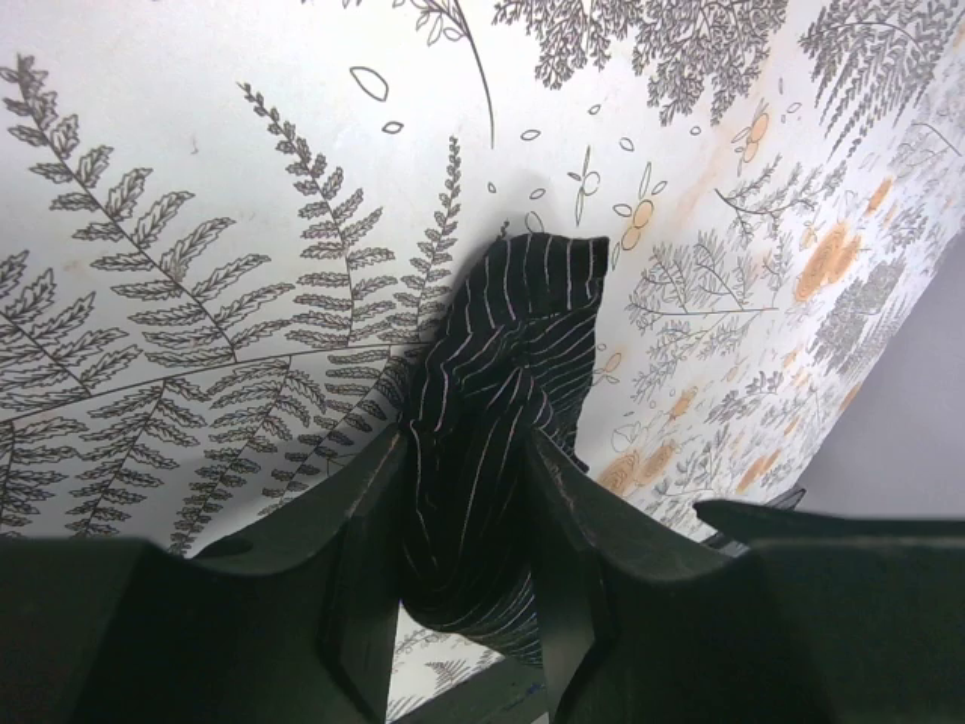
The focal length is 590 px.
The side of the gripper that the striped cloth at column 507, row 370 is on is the right.
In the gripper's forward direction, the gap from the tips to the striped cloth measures 1 cm.
